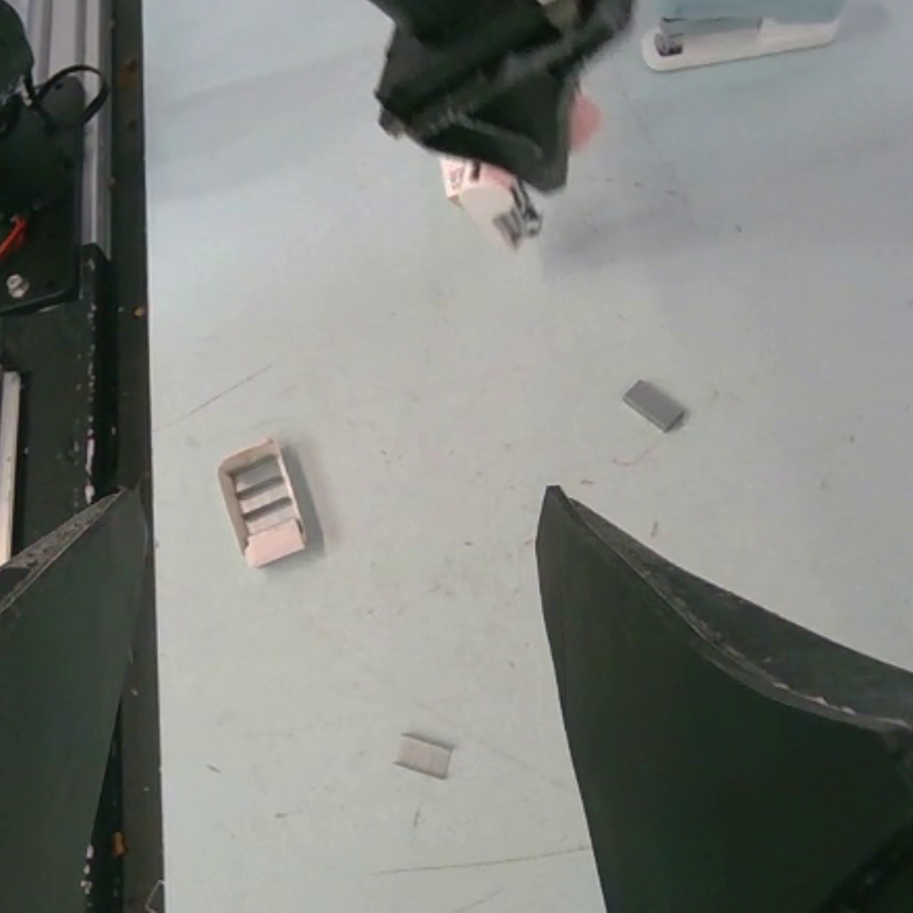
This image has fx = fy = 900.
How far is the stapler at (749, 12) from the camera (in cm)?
49.0
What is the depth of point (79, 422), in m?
0.51
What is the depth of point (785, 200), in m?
0.47
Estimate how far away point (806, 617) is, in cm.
37.4
